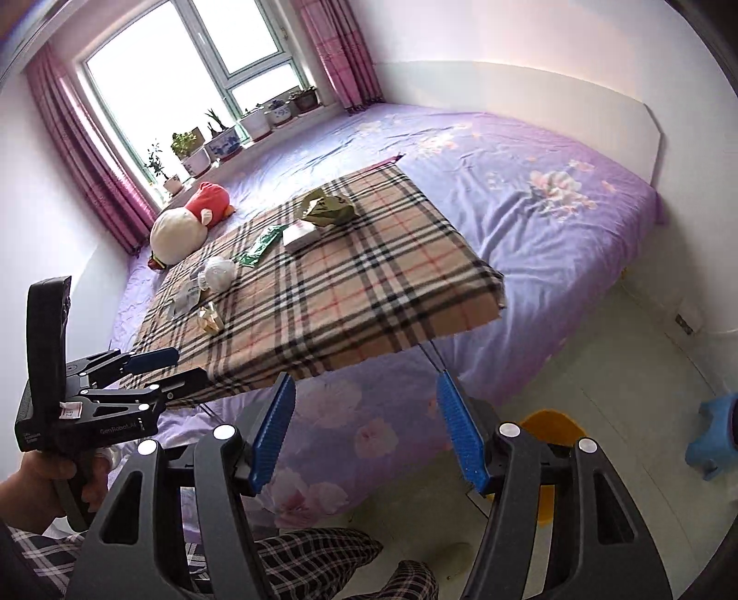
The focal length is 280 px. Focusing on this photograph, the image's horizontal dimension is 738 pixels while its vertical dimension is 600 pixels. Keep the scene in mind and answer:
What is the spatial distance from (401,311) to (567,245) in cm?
53.2

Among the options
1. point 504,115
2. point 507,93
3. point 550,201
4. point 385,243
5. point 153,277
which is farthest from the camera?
point 153,277

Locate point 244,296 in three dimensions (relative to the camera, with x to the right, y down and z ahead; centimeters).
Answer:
(-16.4, -1.0, 35.1)

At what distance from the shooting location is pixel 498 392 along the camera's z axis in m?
0.465

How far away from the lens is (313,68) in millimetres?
1446

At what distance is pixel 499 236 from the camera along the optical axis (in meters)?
0.624

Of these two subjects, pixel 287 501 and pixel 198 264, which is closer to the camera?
pixel 287 501

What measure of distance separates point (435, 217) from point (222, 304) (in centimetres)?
30.3

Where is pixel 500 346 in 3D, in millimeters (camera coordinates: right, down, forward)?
(232, 76, 460)

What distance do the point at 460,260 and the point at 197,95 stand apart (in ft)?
7.094

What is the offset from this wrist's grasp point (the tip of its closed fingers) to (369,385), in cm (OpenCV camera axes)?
(0.0, 10.9, 36.0)

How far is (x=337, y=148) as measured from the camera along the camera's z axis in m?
1.375

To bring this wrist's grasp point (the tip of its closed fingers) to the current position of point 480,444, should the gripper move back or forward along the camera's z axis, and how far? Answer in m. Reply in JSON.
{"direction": "back", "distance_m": 0.053}

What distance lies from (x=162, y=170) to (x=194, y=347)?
74.45 inches

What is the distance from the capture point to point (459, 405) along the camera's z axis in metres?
0.095

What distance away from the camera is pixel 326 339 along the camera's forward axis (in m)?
0.253

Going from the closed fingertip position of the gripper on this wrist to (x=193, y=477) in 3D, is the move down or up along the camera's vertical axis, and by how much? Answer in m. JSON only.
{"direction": "down", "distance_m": 0.017}

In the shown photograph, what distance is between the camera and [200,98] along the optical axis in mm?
1324

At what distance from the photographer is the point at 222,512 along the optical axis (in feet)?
0.158

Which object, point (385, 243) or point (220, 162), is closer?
point (385, 243)

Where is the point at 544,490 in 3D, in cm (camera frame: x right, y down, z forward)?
(43.8, 46.7, 49.2)

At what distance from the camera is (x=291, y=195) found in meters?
1.161

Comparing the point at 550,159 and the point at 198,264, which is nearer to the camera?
the point at 198,264

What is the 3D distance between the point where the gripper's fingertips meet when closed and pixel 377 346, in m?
0.127

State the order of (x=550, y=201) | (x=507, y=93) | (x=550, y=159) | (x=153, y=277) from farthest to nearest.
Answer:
(x=153, y=277) > (x=507, y=93) > (x=550, y=159) > (x=550, y=201)

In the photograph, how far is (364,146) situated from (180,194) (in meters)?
1.302

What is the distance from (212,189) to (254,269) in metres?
1.135
